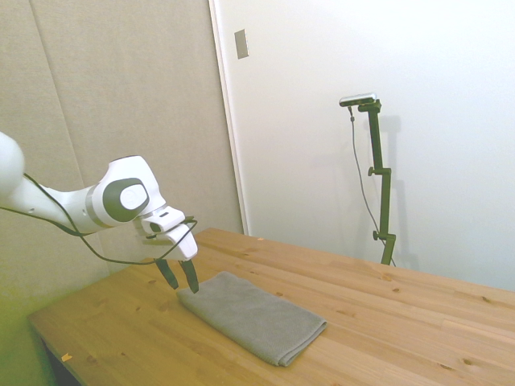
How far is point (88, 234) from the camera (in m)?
0.673
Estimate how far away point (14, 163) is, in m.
0.455
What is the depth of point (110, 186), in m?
0.611
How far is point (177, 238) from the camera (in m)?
0.681
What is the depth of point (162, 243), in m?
0.735
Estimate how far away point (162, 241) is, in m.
0.734
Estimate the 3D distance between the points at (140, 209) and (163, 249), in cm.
13.8
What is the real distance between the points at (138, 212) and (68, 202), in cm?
14.1
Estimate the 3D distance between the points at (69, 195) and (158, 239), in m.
0.206
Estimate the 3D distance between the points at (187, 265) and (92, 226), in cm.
21.8
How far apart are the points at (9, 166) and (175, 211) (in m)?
0.328
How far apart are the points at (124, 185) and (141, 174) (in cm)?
7.1
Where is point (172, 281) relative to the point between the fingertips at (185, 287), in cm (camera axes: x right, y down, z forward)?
-3.8, -1.0, 2.0
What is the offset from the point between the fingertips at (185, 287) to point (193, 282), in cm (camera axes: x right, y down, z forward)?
2.8, -2.4, -4.1
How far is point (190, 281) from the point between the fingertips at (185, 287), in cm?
6.1
